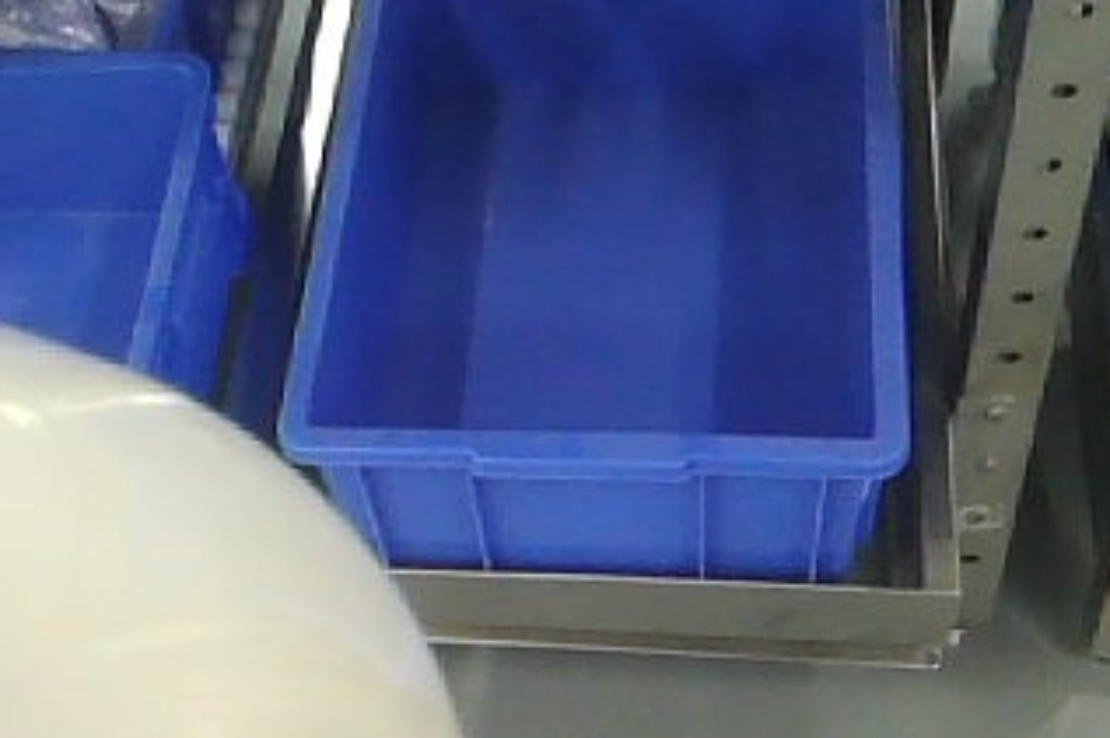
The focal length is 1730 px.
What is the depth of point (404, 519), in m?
1.039
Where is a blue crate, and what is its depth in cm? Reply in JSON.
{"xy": [600, 341], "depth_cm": 115.9}
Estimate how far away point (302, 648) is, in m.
0.112
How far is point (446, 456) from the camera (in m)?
0.964
